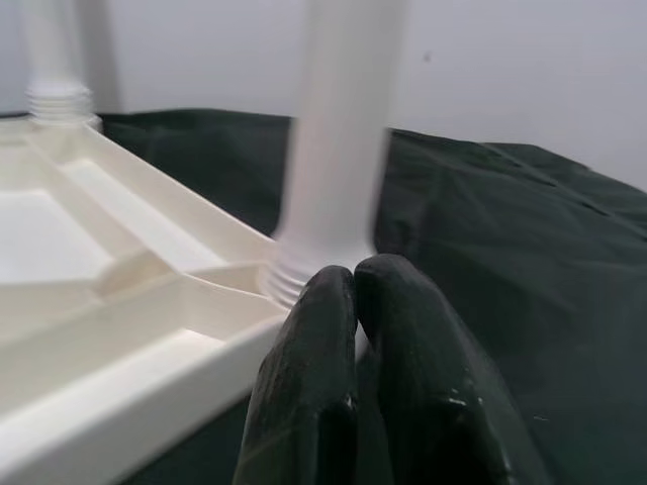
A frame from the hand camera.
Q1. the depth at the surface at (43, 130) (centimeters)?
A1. 36.8 cm

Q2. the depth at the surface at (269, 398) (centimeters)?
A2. 6.1 cm

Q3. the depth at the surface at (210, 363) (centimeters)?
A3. 14.4 cm

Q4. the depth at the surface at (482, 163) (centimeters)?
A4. 47.1 cm

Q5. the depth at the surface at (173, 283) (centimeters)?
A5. 18.3 cm

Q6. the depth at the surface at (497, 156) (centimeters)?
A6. 48.6 cm

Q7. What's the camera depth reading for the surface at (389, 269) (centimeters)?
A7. 8.4 cm

